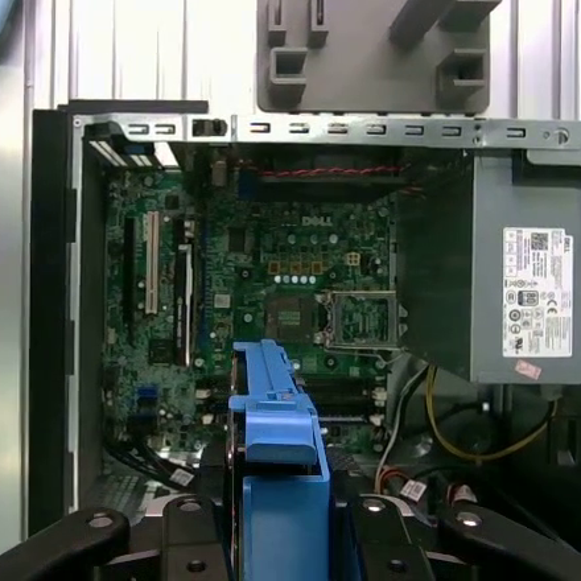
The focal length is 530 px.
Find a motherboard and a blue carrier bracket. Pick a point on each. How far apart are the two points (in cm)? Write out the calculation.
Motherboard: at (213, 267), depth ≈ 45.1 cm
Blue carrier bracket: at (287, 494), depth ≈ 12.9 cm
Gap in the image plane ≈ 6.7 cm
Depth gap = 45.1 - 12.9 = 32.2 cm
Distance = √(gap in the image plane² + depth gap²) = √(6.7² + 32.2²) = 32.9 cm
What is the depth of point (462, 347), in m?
0.324
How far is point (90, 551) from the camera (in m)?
0.098
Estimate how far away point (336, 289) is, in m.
0.451
